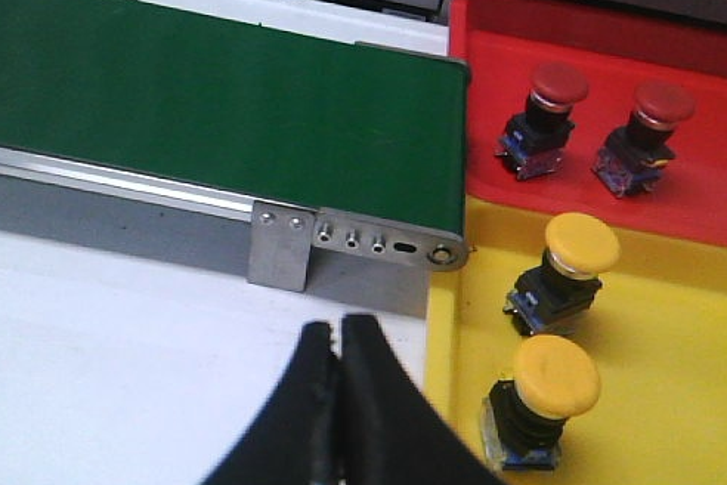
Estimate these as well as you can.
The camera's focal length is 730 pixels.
If the red button located at (560, 83) were picked up and set down at the yellow tray located at (690, 451), which way would it have moved across the image: left or right?
Right.
Where the yellow button located at (556, 377) currently is, that's where the yellow tray located at (690, 451) should go; what's the move in the camera's left/right, up/down and forward/back directions?
3.5in left / 2.2in up / 2.6in back.
To get the red button located at (560, 83) to the yellow button located at (556, 377), which way does it have to go in the frame: down or up?
Down.
If the gripper picked up the yellow button located at (556, 377), would it bring it closer to the camera or farther from the camera to place it at the red button located at (560, 83)?
Farther.
